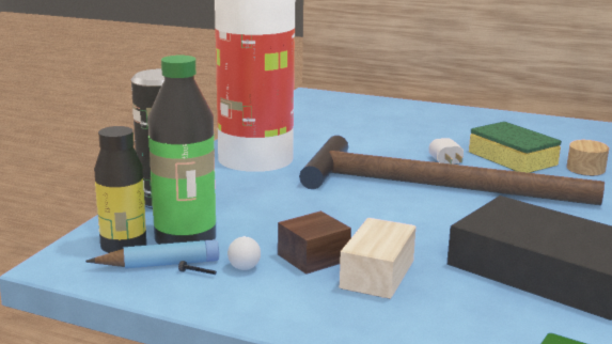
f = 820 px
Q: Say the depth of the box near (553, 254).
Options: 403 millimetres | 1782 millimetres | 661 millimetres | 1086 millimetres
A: 661 millimetres
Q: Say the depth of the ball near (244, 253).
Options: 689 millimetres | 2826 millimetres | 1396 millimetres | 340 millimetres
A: 689 millimetres
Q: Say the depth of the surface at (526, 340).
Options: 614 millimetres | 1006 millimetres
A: 614 millimetres
